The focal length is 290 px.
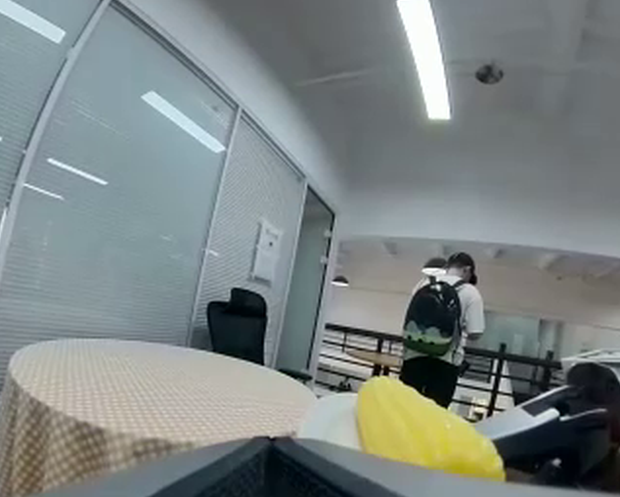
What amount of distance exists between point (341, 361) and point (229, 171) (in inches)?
95.92

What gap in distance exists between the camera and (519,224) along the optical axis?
295.4 cm

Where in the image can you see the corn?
[423,429]

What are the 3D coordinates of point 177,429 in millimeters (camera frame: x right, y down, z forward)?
(-248, 345, 459)

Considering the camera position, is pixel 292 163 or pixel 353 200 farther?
pixel 353 200

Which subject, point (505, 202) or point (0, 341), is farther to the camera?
point (505, 202)

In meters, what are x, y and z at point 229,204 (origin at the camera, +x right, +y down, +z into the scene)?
(-0.538, -0.310, 1.975)

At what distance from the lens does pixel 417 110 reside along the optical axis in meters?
3.286

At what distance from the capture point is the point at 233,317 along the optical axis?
174.9cm

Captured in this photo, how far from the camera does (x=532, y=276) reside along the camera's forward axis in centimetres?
320.2

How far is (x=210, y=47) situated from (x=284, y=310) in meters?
2.168

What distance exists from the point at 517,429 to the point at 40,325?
143.9 cm

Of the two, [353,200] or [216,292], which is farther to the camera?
[353,200]

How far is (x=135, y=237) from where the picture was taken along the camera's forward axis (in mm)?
1324

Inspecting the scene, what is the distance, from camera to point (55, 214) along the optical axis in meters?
0.963

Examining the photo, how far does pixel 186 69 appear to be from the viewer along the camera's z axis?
1.578 meters

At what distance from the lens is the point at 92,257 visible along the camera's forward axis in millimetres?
1115

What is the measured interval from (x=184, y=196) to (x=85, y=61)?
0.868 meters
